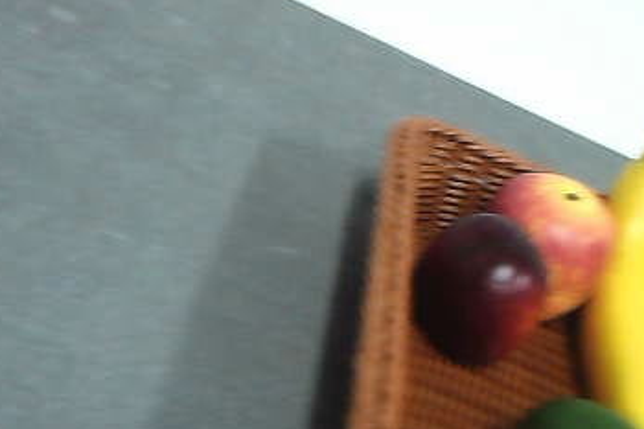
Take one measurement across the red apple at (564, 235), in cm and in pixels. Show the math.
Real span ≈ 6.7 cm
Endpoints: (538, 174), (590, 295)
Span in the image = sqrt((590 - 538)^2 + (295 - 174)^2) = 132 px
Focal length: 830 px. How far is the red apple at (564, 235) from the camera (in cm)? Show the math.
Depth = focal length * real span / span in the image = 830 * 6.7 / 132 = 42.1 cm
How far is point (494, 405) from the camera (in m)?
0.375
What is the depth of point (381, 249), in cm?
34.1
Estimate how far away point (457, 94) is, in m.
0.702
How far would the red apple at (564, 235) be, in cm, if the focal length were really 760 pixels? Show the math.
Depth = focal length * real span / span in the image = 760 * 6.7 / 132 = 38.6 cm
